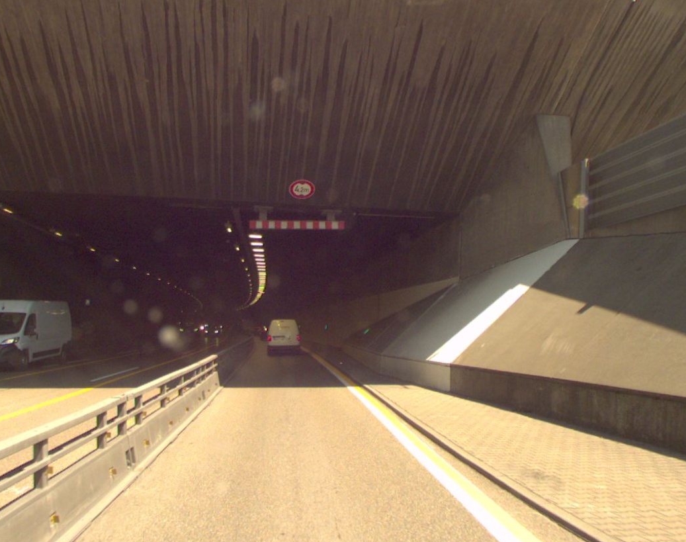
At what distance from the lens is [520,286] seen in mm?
15747

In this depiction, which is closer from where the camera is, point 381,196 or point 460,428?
point 460,428

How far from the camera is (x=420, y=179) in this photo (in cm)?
1922

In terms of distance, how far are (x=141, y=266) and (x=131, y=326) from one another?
36.0m

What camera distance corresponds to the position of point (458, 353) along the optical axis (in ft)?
49.0

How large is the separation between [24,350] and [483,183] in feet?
52.0

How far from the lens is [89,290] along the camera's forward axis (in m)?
53.7

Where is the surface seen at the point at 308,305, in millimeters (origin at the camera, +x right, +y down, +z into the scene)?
(-3717, 3398, 62668)

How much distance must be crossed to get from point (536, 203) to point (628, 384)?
27.7 ft

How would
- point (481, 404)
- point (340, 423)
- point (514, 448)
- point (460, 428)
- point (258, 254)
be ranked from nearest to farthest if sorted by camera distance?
point (514, 448) < point (460, 428) < point (340, 423) < point (481, 404) < point (258, 254)

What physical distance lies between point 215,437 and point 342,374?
11032 mm

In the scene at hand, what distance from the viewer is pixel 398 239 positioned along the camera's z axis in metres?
26.0

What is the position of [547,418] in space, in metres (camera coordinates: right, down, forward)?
(3.18, 2.34, 10.48)

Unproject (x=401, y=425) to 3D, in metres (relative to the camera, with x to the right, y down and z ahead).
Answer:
(0.84, 2.38, 9.91)

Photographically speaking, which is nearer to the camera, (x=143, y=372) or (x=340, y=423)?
(x=340, y=423)

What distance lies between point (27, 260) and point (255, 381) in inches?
1067

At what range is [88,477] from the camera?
5047mm

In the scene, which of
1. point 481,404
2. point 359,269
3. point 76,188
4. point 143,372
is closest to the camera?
point 481,404

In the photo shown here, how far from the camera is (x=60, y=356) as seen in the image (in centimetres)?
2400

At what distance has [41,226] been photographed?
24.3m

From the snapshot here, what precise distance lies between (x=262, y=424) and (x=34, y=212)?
15628 millimetres

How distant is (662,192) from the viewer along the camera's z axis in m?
13.0
